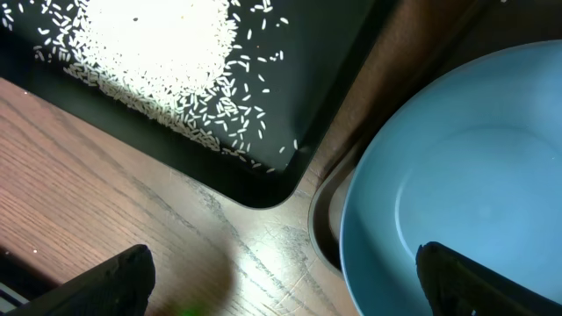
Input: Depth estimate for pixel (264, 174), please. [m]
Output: 0.208m.
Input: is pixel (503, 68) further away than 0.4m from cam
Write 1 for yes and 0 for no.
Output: 0
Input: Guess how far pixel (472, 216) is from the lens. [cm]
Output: 19.3cm.
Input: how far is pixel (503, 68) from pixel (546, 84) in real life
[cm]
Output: 3.1cm.
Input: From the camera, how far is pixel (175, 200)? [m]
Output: 0.224m.
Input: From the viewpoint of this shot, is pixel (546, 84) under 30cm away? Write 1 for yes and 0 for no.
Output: 1
